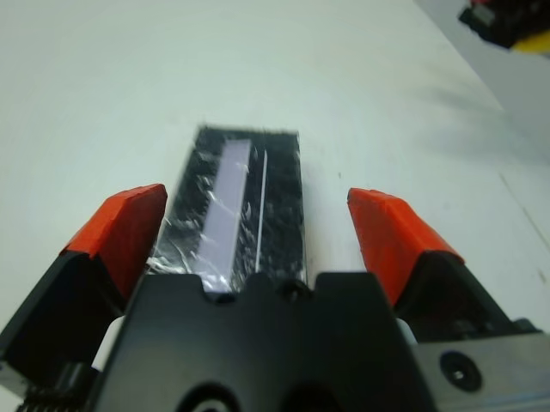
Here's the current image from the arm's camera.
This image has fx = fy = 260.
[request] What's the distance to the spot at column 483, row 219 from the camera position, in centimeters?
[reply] Looks like 18.1 cm.
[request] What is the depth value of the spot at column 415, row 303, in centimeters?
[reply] About 7.9 cm from the camera.
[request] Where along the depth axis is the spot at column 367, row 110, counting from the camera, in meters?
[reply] Its depth is about 0.257 m.
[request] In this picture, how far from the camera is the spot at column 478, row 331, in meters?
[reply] Maybe 0.058 m.
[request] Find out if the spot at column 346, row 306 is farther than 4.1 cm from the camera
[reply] yes
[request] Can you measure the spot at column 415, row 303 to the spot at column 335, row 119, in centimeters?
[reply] Around 20.4 cm, point to point.
